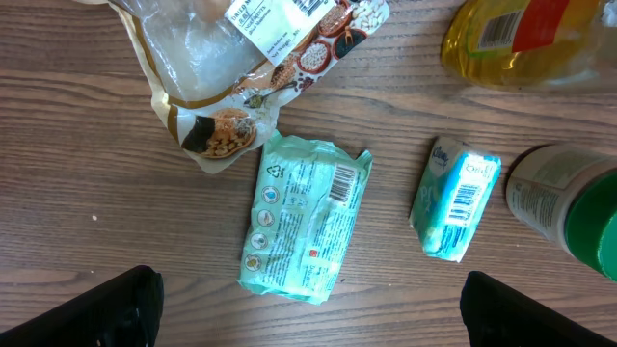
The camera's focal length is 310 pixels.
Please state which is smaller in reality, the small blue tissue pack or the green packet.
small blue tissue pack
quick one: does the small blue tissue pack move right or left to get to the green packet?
left
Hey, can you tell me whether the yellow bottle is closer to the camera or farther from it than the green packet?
closer
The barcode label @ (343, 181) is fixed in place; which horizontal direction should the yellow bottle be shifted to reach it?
left
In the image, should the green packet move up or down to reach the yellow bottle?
up
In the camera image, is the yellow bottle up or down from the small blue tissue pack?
up
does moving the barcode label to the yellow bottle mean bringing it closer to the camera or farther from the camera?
closer
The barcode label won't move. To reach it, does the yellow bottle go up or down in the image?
down
